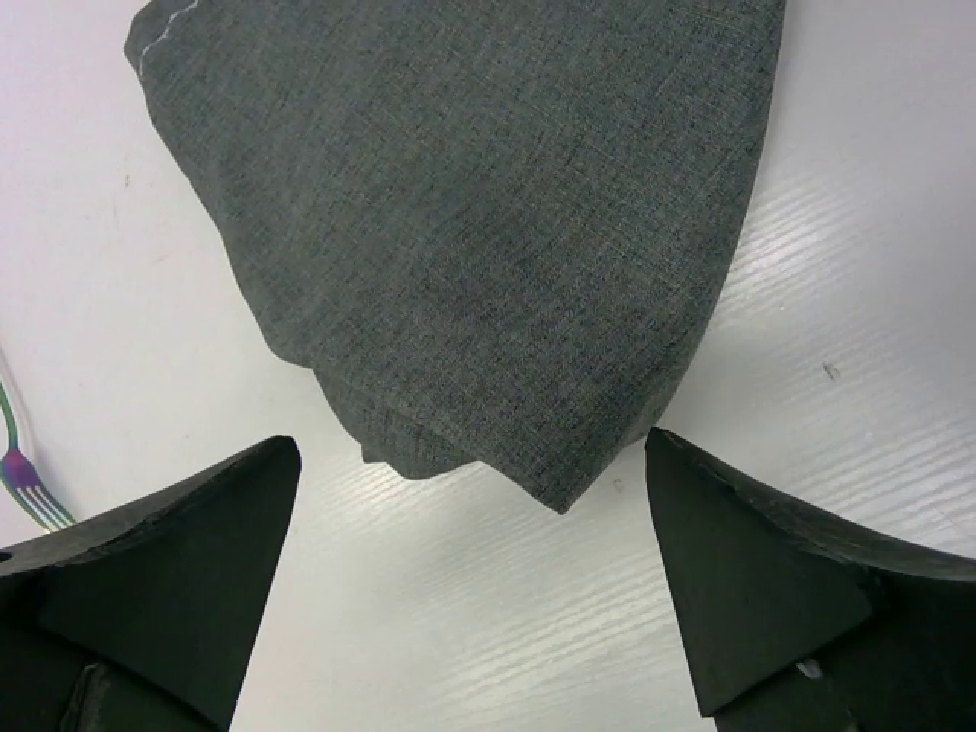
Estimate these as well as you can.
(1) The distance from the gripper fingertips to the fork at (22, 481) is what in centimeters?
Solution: approximately 36.6 cm
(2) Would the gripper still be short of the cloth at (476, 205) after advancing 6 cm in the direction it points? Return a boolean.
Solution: true
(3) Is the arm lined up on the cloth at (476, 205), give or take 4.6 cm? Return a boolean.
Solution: true
